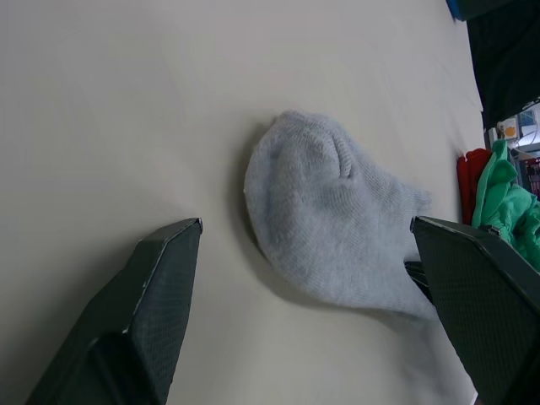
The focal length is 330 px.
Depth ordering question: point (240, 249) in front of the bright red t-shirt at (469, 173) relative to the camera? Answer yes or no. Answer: yes
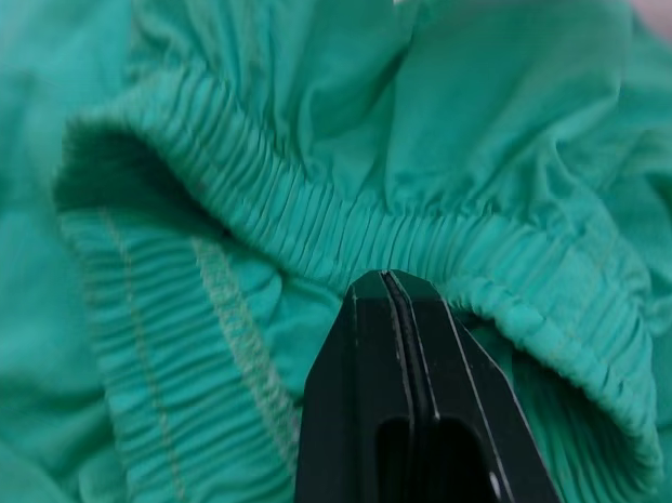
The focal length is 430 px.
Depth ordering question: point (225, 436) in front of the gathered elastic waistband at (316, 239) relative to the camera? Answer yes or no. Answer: yes
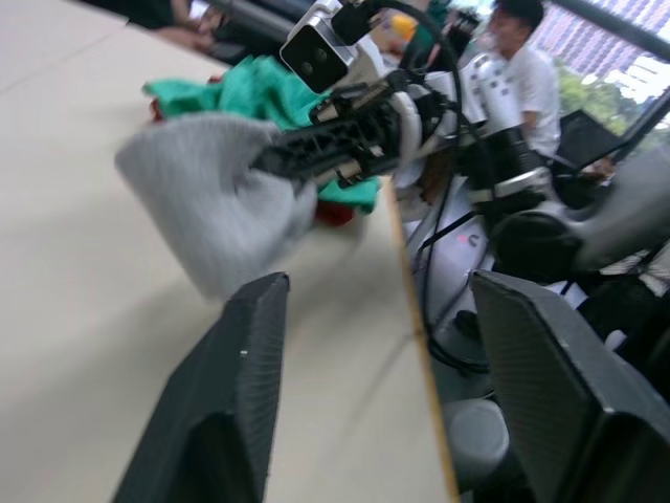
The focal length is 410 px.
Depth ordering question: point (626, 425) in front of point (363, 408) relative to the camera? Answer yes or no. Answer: yes
